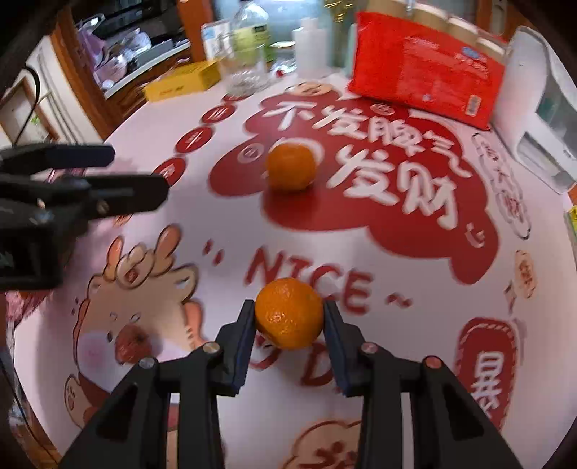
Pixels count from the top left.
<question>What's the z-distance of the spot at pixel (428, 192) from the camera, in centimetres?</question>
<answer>18.5 centimetres.</answer>
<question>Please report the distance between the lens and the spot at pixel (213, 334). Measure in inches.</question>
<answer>5.6 inches.</answer>
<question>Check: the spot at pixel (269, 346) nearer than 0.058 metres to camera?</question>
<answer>No.</answer>
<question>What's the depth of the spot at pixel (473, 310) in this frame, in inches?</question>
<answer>5.2 inches.</answer>
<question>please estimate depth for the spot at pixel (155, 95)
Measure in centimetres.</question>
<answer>34.2 centimetres.</answer>
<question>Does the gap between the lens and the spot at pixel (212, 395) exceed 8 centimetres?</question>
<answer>No.</answer>
